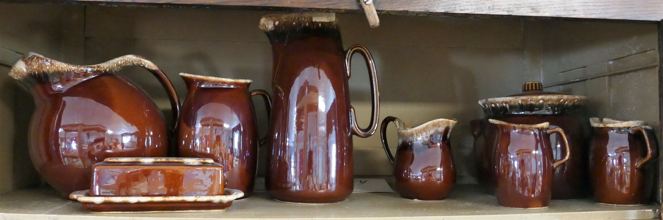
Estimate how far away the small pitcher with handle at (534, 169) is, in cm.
58.7
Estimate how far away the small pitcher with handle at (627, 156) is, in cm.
60.4
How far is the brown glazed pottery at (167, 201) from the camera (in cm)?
53.1
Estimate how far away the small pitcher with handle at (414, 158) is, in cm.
65.8
